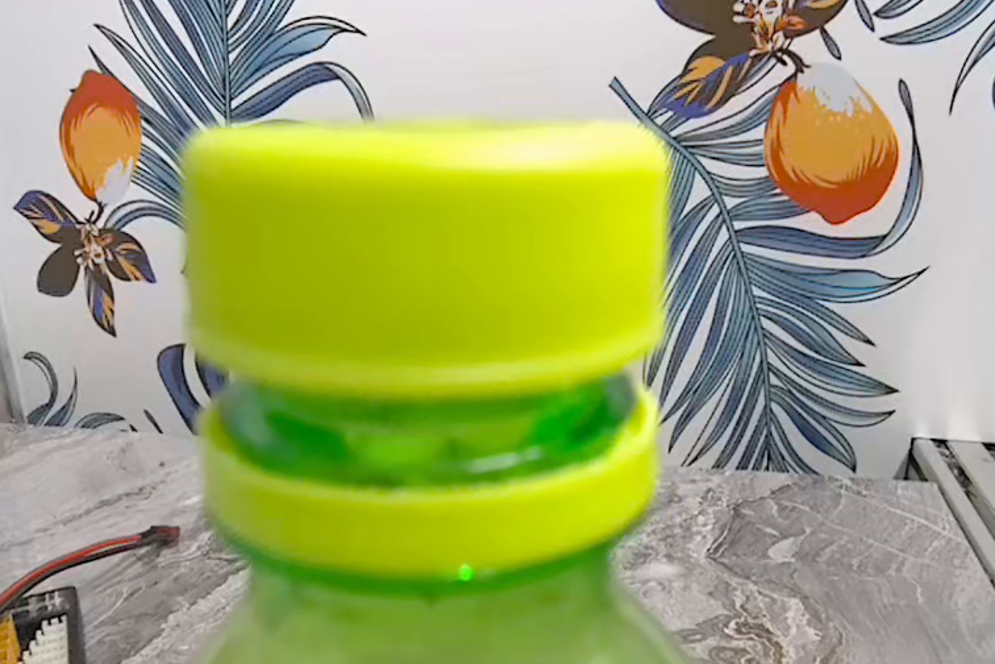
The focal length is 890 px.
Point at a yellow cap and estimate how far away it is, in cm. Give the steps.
Position in the image: (399, 257)
Edges: (187, 261), (663, 261)
Size in the image = 663 − 187 = 476 px
True size ≈ 3.4 cm
Depth = focal length × true size / size in the image = 890 × 3.4 / 476 = 6.4 cm
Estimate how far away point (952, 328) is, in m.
0.564
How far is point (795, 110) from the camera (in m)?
0.542
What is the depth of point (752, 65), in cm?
54.0
